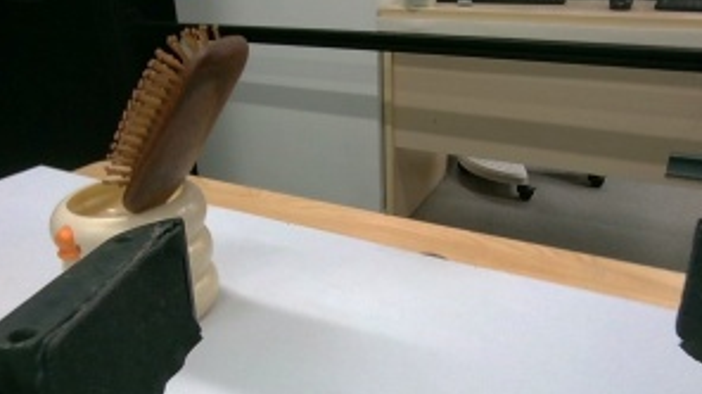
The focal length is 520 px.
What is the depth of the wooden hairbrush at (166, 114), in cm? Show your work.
Physical size: about 4.8 cm
Edge pixels: (131, 96), (204, 134)
Apparent size = sqrt((204 - 131)^2 + (134 - 96)^2) = 82 px
Depth = focal length * physical size / apparent size = 520 * 4.8 / 82 = 30.4 cm
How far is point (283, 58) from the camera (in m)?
1.640
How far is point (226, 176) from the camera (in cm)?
193.1
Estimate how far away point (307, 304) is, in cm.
40.8
